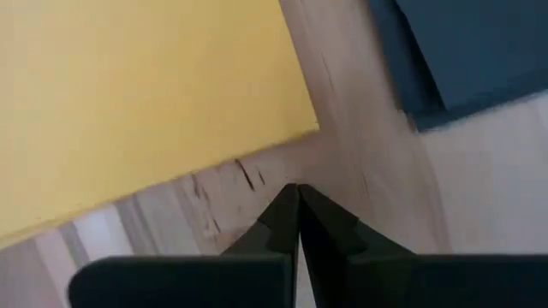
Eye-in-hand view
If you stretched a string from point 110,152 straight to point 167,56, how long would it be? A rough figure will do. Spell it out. Forty-nine millimetres.
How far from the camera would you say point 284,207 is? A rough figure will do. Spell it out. Eighty-four millimetres.
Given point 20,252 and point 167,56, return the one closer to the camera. Point 167,56.
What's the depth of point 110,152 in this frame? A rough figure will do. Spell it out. One hundred twenty-one millimetres.
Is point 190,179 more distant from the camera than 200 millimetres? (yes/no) No.
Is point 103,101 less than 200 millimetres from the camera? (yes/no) Yes.
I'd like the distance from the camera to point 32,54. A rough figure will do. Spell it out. One hundred twenty-one millimetres.
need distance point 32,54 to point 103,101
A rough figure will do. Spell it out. Thirty-nine millimetres.
